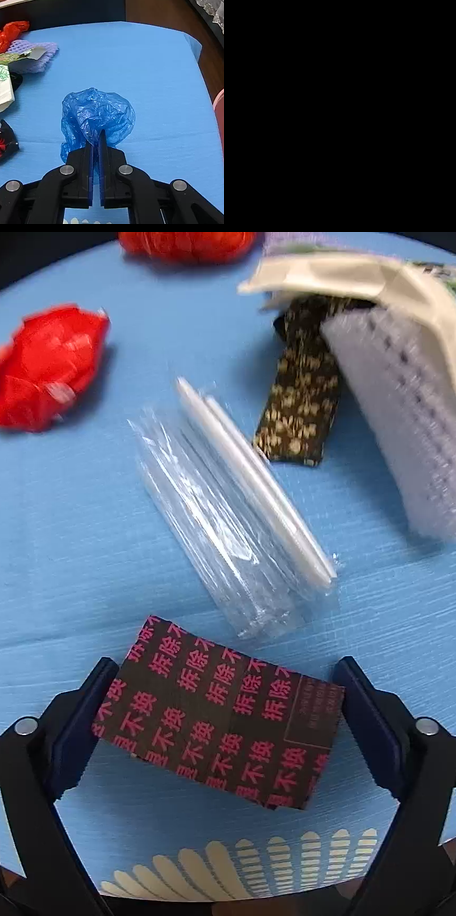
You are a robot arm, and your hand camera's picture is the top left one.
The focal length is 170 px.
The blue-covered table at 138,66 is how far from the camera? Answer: Somewhere near 0.309 m.
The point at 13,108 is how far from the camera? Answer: Somewhere near 0.274 m.
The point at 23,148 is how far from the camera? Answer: Somewhere near 0.237 m.
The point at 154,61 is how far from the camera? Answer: Somewhere near 0.316 m.
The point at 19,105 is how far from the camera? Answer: Somewhere near 0.276 m.
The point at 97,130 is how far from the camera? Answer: Somewhere near 0.126 m.
